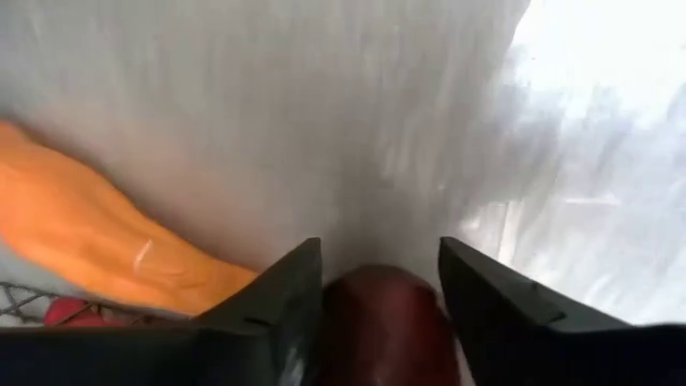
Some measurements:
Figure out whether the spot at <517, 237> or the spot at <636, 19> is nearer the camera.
the spot at <636, 19>

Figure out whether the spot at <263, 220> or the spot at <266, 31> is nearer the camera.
the spot at <266, 31>

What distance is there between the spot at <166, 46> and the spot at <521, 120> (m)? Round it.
0.11 meters

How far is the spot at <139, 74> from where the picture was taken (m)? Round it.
0.12 meters

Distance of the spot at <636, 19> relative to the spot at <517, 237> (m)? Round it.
0.07 meters

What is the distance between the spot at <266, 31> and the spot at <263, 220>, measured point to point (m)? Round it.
0.07 meters

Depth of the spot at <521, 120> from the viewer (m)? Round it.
0.10 meters

